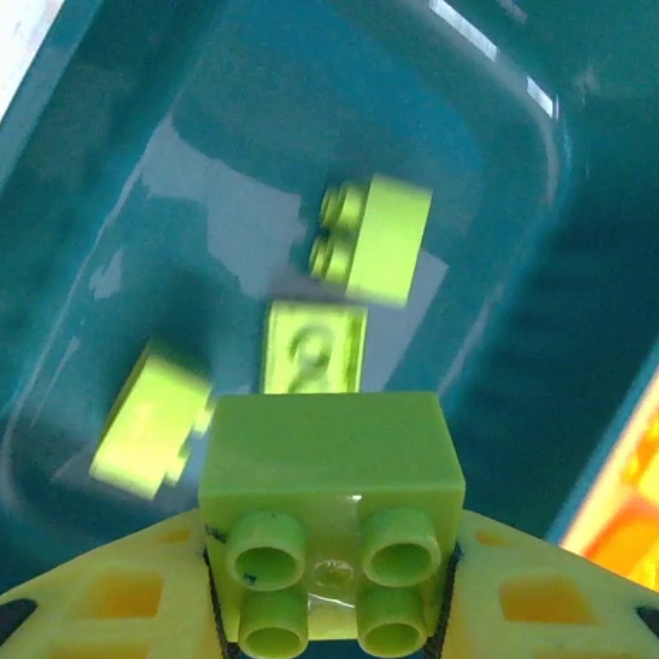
Prompt: The green lego at x=333, y=490 width in cm?
Response: 3 cm

Prompt: How much distance separates the camera from the green lego at x=333, y=490 in cm?
Response: 7 cm

